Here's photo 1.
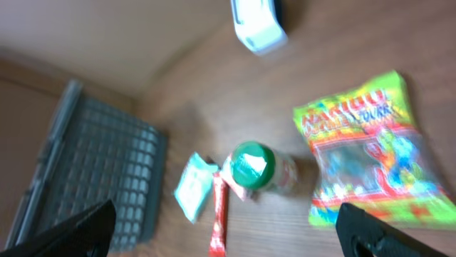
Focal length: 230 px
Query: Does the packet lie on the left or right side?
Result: right
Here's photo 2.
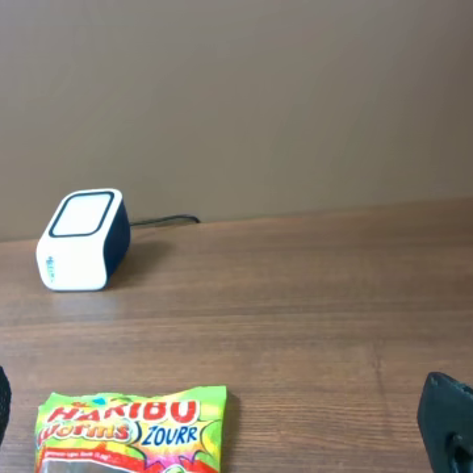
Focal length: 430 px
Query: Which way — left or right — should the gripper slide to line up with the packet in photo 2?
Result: left
